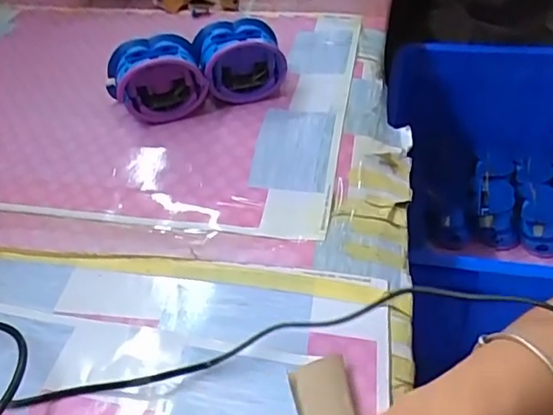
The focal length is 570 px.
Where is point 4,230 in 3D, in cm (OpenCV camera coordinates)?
(-23.5, 1.9, 49.3)

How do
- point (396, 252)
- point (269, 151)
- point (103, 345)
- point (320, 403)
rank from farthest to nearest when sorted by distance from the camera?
1. point (269, 151)
2. point (396, 252)
3. point (103, 345)
4. point (320, 403)

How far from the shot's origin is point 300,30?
0.725m

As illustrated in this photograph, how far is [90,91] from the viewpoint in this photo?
612 millimetres

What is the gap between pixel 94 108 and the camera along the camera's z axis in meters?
0.591

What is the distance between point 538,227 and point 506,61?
0.846ft

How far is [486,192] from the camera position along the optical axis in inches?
36.62

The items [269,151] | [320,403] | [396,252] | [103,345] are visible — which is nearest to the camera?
[320,403]

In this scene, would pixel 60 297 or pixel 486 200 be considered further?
pixel 486 200

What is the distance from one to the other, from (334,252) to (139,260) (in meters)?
0.154

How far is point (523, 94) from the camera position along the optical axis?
0.919 metres

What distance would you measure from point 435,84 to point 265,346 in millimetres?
648

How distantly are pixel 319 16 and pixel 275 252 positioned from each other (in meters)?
0.403

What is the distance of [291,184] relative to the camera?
50.9 cm

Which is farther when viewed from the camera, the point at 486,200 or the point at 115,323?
the point at 486,200

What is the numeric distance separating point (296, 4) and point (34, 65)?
348 mm

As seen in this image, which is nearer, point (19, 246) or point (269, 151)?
point (19, 246)

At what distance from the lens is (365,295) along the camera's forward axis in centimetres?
42.9

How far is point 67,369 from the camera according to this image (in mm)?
385

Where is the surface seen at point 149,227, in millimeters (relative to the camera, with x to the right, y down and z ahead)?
(-109, 17, 489)

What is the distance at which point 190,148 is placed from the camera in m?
0.531

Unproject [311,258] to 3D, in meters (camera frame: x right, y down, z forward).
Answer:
(0.028, 0.040, 0.450)
